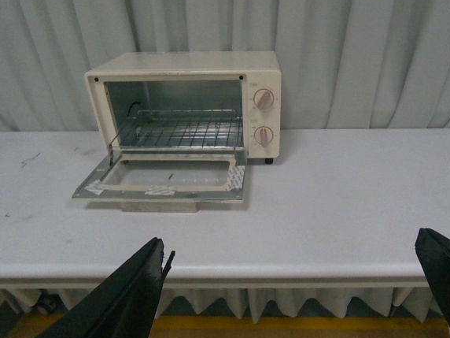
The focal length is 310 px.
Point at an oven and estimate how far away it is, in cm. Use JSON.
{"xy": [182, 117], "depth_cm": 76.7}
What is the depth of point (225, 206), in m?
0.548
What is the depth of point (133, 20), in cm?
68.7
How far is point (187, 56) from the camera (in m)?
0.676
